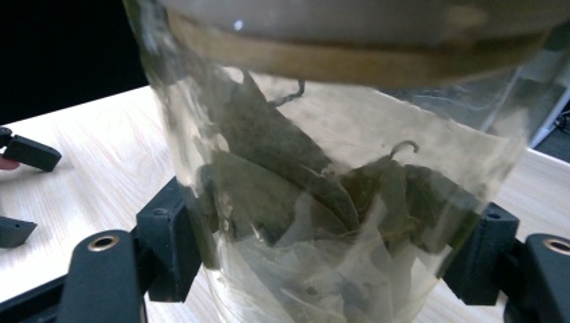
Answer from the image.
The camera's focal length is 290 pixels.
The depth of the spot at pixel (x=14, y=101) is 919 millimetres.
The range from the camera to the spot at pixel (x=171, y=194) is 82 millimetres.
Along the camera's viewing axis, the spot at pixel (x=467, y=257) is 74 millimetres out.
In camera coordinates, the spot at pixel (x=19, y=150) has a depth of 275 millimetres.
